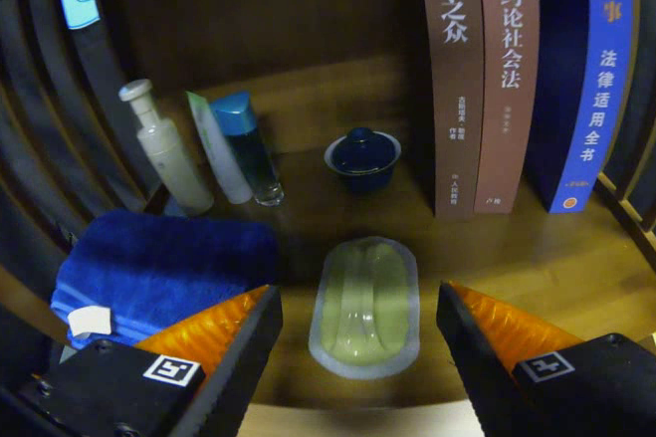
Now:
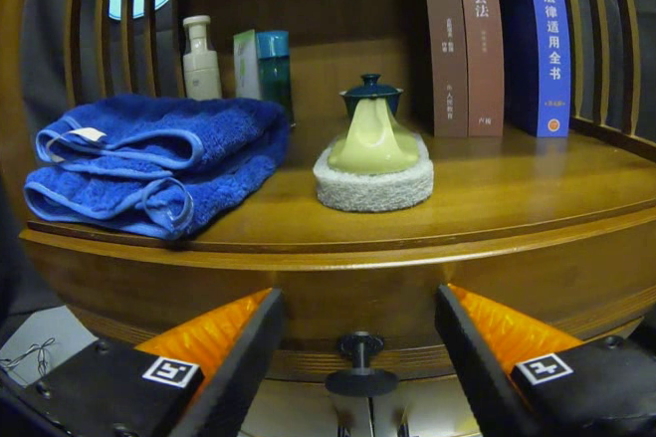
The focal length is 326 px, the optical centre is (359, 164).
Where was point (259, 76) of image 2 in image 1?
[231, 155]
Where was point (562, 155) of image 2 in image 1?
[564, 265]
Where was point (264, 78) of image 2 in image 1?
[238, 158]
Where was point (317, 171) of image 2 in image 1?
[313, 352]
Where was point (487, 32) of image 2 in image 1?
[512, 108]
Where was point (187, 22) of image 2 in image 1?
[128, 96]
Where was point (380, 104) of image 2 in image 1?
[369, 290]
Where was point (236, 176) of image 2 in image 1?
hidden
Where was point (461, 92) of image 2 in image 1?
[469, 177]
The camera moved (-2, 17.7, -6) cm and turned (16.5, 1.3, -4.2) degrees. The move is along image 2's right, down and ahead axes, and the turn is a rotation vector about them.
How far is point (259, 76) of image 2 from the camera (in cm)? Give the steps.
Same point in image 1: (231, 155)
Lens distortion: too large to triangulate
Estimated depth ≈ 36.1 cm
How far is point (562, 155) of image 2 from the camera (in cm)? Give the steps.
Same point in image 1: (564, 265)
Lens distortion: too large to triangulate
Estimated depth ≈ 24.7 cm
